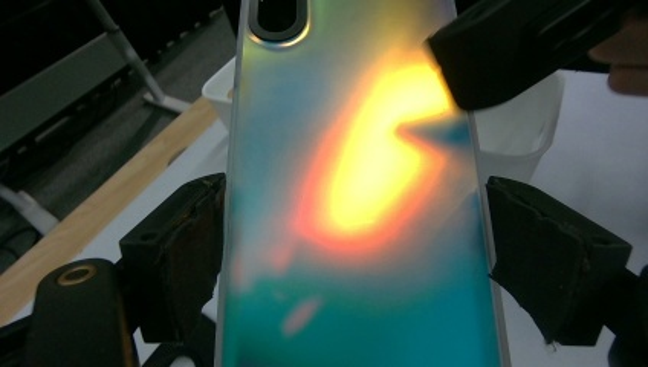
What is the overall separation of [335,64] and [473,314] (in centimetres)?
7.5

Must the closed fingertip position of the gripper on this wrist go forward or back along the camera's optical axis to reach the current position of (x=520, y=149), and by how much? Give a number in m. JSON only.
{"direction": "forward", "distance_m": 0.149}

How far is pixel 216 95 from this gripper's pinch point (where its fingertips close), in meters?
0.244

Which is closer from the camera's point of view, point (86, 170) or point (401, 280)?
point (401, 280)

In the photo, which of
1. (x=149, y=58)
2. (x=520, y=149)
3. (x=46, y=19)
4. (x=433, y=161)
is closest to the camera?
(x=433, y=161)

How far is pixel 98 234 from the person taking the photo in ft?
1.130

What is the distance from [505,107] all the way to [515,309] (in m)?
0.151

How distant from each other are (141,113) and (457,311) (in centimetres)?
193.8

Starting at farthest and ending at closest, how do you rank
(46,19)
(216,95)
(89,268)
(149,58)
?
(149,58), (46,19), (216,95), (89,268)

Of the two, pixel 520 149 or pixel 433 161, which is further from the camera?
pixel 520 149

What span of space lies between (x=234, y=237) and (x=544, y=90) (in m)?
0.246

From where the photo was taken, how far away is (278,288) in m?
0.079

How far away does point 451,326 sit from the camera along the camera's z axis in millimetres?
80

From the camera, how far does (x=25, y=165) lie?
1597 millimetres

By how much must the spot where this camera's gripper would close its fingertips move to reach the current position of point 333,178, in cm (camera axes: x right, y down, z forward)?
(-0.7, -0.9, -2.8)

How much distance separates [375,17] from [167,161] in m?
0.400

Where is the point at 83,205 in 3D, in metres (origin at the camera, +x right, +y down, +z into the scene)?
(-0.299, 0.027, 0.409)

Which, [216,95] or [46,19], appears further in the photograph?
[46,19]

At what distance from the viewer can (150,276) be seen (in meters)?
0.065

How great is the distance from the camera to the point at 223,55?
1.930 meters

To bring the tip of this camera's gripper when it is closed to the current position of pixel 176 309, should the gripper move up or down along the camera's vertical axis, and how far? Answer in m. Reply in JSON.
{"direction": "down", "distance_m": 0.019}

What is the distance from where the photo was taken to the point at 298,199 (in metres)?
0.084

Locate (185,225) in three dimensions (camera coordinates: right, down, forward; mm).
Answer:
(-29, 9, 70)

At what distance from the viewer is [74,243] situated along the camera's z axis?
371 mm

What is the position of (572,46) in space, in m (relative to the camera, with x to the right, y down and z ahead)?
(0.059, -0.033, 0.079)

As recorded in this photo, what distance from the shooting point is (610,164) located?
0.278m
